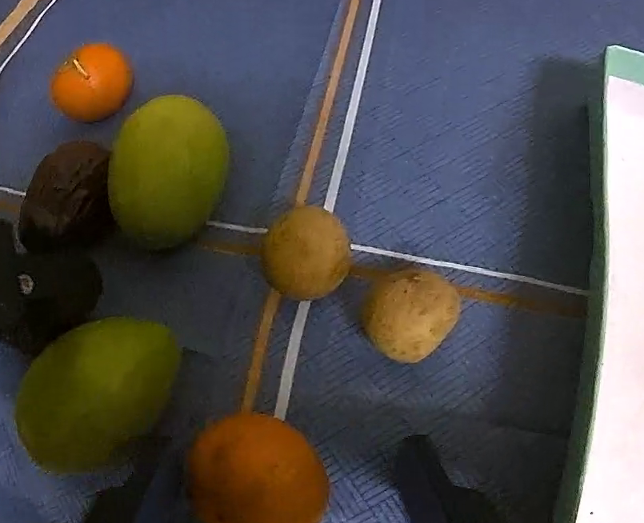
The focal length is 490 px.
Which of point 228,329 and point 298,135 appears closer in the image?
point 228,329

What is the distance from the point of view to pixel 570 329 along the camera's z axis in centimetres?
13.1

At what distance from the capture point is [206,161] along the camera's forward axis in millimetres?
142

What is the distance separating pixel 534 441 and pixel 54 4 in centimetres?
33.9

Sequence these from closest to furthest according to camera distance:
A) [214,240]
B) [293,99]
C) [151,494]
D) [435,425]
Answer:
[151,494], [435,425], [214,240], [293,99]

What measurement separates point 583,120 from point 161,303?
16.5 cm

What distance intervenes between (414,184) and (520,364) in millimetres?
66

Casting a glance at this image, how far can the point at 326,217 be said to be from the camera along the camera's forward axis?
13.6 cm

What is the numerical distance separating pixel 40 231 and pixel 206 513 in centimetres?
10.2

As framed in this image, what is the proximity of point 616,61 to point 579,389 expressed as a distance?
11.3 centimetres

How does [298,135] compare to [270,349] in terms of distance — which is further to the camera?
[298,135]

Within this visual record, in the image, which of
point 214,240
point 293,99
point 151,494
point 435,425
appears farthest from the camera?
point 293,99

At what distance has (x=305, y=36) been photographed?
19.4cm

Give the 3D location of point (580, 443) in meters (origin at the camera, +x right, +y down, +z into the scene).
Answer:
(0.061, 0.040, 0.098)

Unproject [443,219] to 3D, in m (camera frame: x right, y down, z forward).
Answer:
(0.038, -0.014, 0.151)

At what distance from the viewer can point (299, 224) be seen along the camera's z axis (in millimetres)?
134

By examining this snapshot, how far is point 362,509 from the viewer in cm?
11.7

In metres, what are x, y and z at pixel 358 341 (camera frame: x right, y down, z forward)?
(0.011, 0.022, 0.138)

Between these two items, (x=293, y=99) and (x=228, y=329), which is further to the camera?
(x=293, y=99)

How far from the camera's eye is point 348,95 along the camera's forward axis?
17.6 centimetres

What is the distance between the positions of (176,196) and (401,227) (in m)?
0.068

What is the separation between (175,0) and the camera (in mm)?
222

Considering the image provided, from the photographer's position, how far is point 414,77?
177 mm
